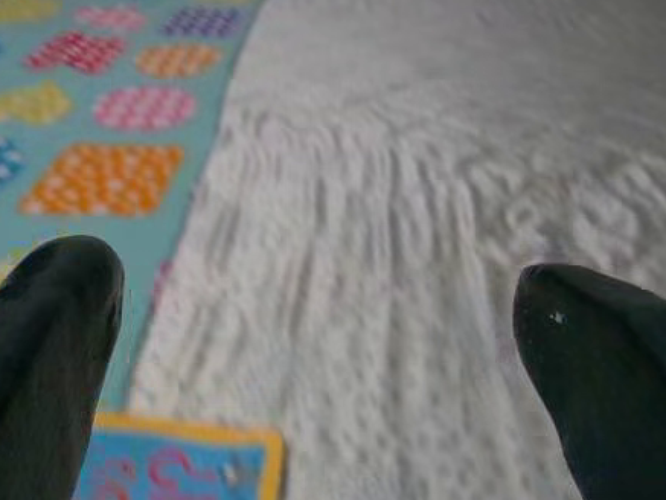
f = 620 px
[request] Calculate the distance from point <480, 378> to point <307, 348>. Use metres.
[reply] 0.12 meters.
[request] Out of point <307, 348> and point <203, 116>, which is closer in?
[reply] Point <307, 348>.
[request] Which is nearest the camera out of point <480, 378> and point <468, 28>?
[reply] Point <480, 378>.
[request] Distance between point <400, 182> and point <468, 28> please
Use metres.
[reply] 0.54 meters.
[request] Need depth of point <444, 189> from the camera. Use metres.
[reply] 0.61 meters.
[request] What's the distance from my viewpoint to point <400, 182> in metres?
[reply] 0.62 meters.
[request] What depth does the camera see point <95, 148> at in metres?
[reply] 0.64 meters.
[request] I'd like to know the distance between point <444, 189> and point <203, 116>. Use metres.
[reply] 0.30 meters.
